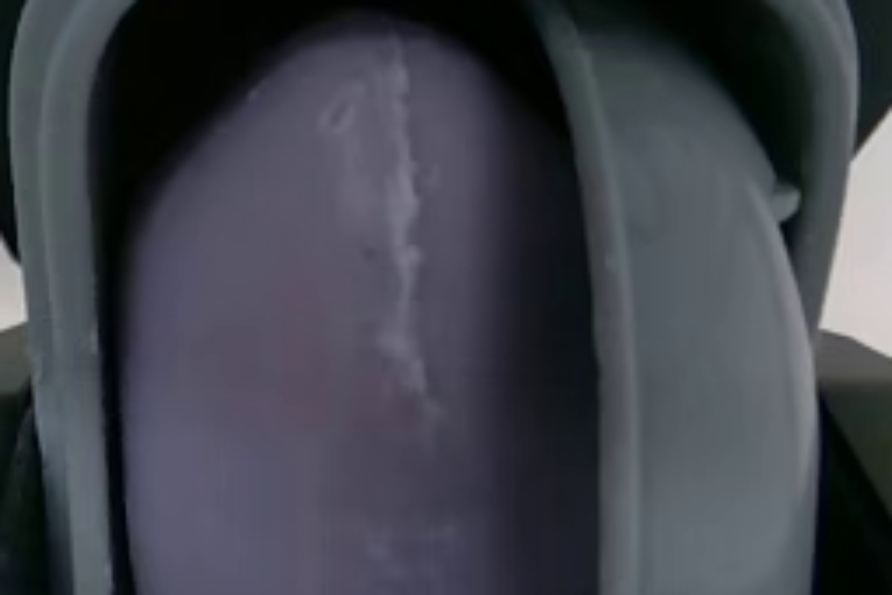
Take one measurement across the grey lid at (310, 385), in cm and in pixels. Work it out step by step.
Physical span ≈ 3.6 cm
Opposite edges: (36, 368), (814, 418)
Span in the image = √((814 − 36)² + (418 − 368)²) = 780 px
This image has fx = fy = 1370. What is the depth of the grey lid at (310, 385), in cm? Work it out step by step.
Distance = focal length × physical span / span in the image = 1370 × 3.6 / 780 = 6.3 cm
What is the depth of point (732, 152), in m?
0.064
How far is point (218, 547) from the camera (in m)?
0.062
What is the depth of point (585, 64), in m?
0.062
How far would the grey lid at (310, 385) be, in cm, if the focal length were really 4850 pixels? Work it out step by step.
Distance = focal length × physical span / span in the image = 4850 × 3.6 / 780 = 22.4 cm
